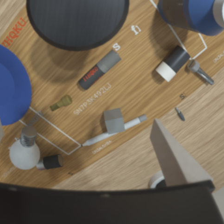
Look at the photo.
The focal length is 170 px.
[request] How far laterally do the gripper fingers have to travel to be aligned with the bottle?
[a] 11.2cm to the right
[b] 11.2cm to the left
[reply] a
[request] How far laterally do the gripper fingers have to travel to be aligned with the bolt located at (61,103)?
[a] 3.5cm to the right
[b] 3.5cm to the left
[reply] b
[request] How far laterally do the gripper fingers have to travel to be aligned with the can in centimeters?
[reply] 0.3cm to the right
[request] How far laterally do the gripper fingers have to travel to be aligned with the battery located at (99,69)?
[a] 2.2cm to the right
[b] 2.2cm to the left
[reply] a
[request] How far laterally do the gripper fingers have to travel to be aligned with the pen?
[a] 3.5cm to the left
[b] 3.5cm to the right
[reply] b
[request] How far laterally do the gripper fingers have to travel to be aligned with the cube?
[a] 4.4cm to the right
[b] 4.4cm to the left
[reply] a
